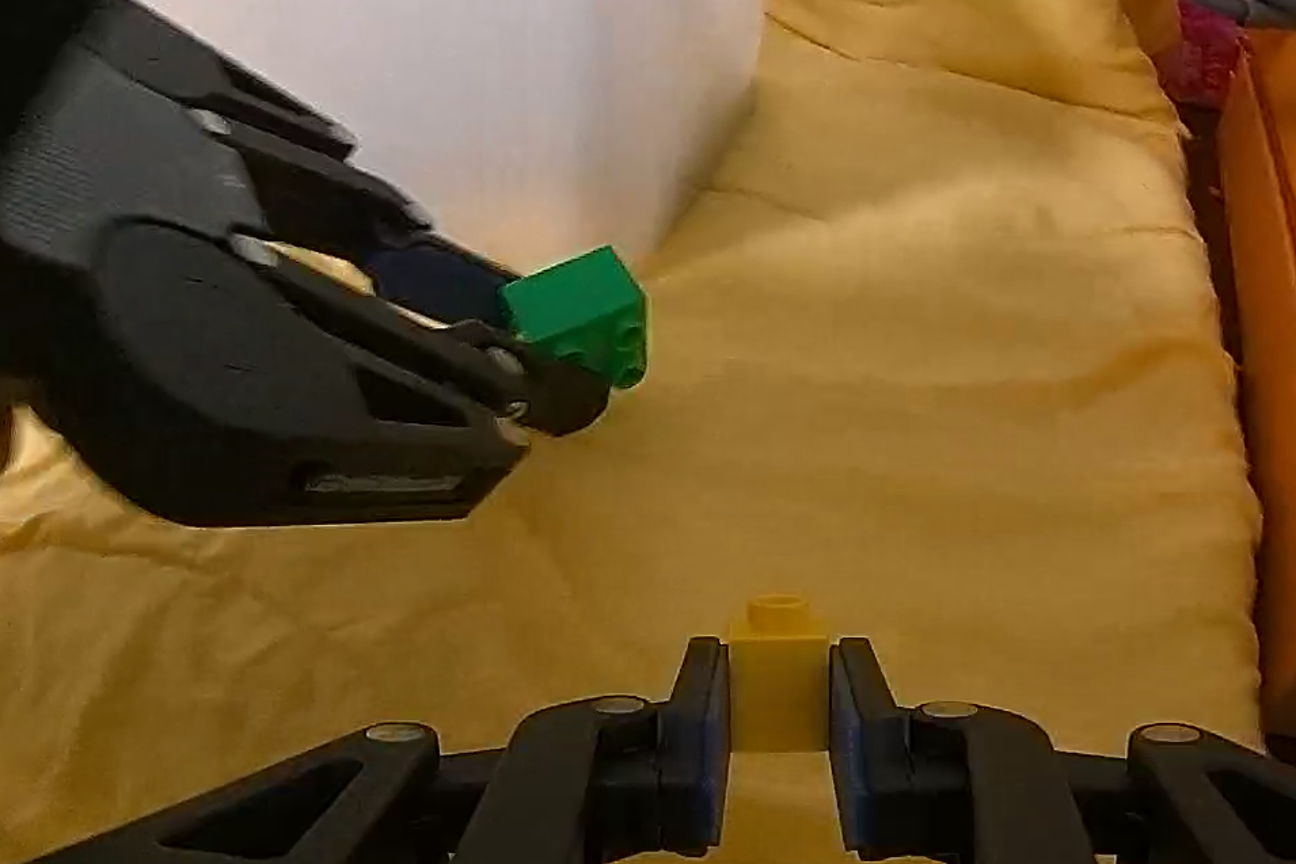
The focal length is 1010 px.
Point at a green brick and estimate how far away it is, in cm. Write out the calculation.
Position in the image: (581, 308)
Edges: (560, 264), (604, 378)
Size in the image = sqrt((604 - 560)**2 + (378 - 264)**2) = 122 px
True size ~ 3.0 cm
Distance from the camera = focal length * true size / size in the image = 1010 * 3.0 / 122 = 24.8 cm
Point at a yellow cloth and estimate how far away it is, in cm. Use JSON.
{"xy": [935, 400], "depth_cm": 26.9}
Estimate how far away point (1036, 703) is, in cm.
20.7
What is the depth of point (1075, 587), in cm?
22.7
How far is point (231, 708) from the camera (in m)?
0.192
